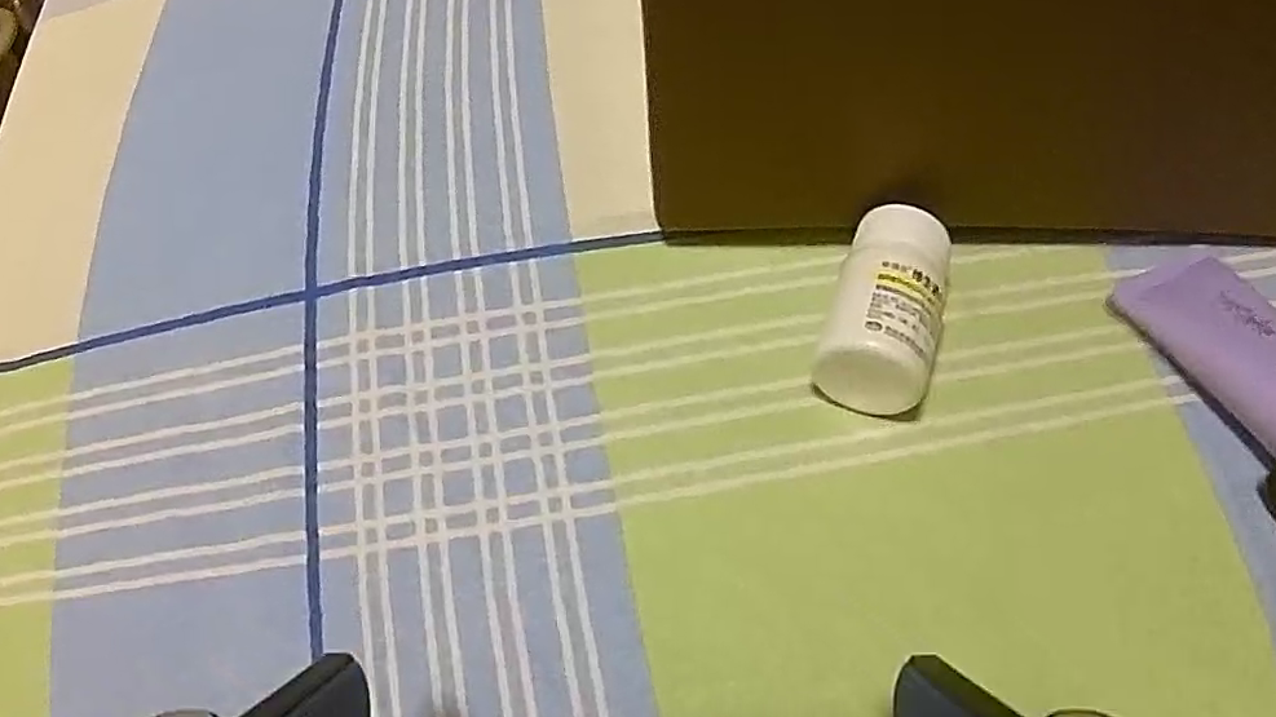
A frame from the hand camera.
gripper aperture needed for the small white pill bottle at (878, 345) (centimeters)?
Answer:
The small white pill bottle at (878, 345): about 2.5 cm.
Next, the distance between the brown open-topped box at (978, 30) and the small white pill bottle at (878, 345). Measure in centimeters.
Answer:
Approximately 7.3 cm.
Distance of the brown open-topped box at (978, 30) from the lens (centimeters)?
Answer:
I'd estimate 18.2 cm.
